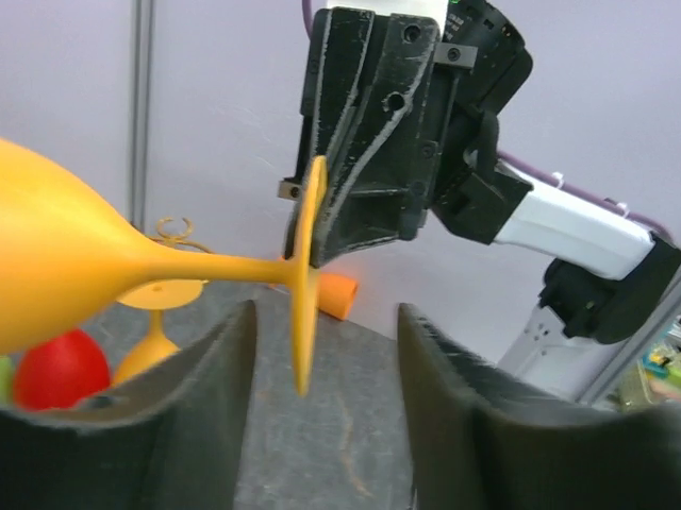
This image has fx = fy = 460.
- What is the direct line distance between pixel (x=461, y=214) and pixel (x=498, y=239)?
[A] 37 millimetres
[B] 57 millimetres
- [B] 57 millimetres
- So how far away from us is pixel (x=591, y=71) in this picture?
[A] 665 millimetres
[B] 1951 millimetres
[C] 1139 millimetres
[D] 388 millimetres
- [A] 665 millimetres
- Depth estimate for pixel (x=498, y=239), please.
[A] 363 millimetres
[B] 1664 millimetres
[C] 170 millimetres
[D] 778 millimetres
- [A] 363 millimetres
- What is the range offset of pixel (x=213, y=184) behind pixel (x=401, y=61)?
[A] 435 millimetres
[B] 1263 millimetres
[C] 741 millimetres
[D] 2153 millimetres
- [C] 741 millimetres
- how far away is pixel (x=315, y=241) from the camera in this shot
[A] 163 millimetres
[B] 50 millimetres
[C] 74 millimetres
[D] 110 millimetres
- [A] 163 millimetres
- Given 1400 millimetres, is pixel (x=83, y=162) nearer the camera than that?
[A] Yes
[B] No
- [A] Yes
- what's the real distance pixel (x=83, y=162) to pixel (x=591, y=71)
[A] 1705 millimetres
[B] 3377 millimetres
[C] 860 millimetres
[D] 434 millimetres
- [C] 860 millimetres
